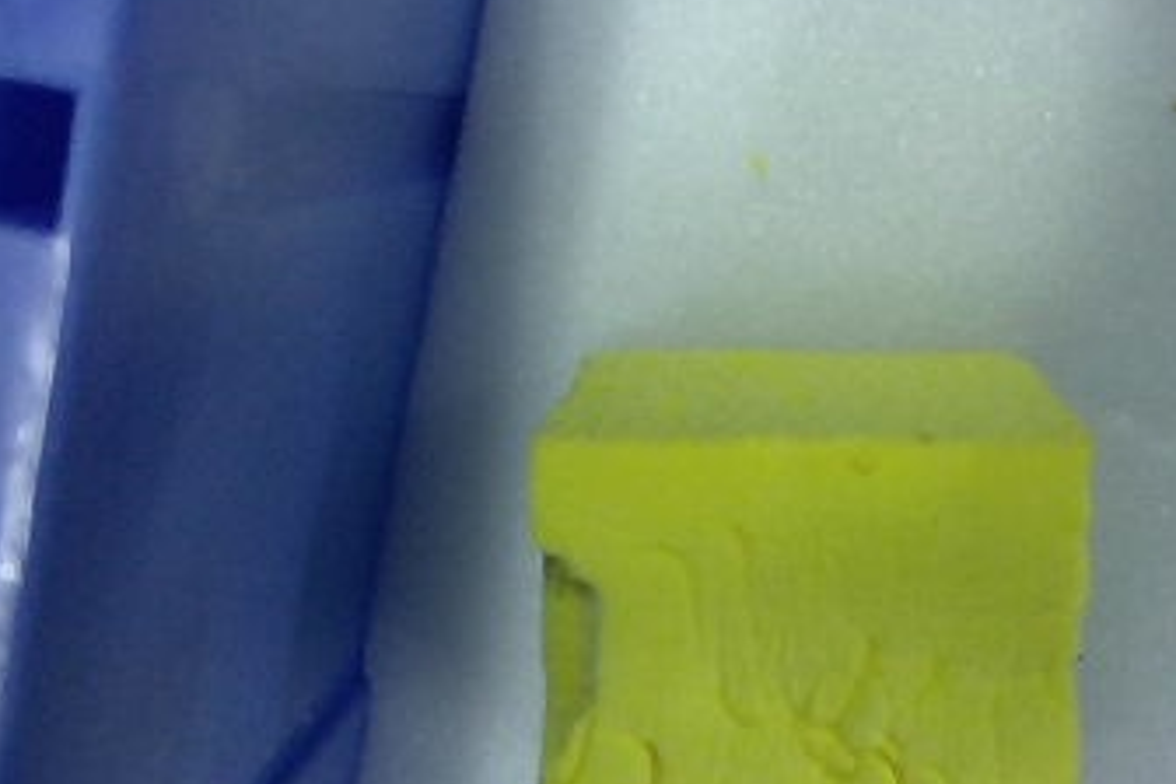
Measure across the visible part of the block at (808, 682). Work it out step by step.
Real size ~ 5.4 cm
Edge pixels: (548, 679), (1076, 686)
Size in the image = sqrt((1076 - 548)**2 + (686 - 679)**2) = 528 px
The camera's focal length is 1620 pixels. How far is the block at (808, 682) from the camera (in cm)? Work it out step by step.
Distance = focal length * real size / size in the image = 1620 * 5.4 / 528 = 16.6 cm
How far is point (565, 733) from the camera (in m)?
0.168
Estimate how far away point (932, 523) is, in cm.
16.3
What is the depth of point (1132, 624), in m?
0.224
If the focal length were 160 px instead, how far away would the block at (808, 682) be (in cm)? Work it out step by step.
Distance = focal length * real size / size in the image = 160 * 5.4 / 528 = 1.6 cm
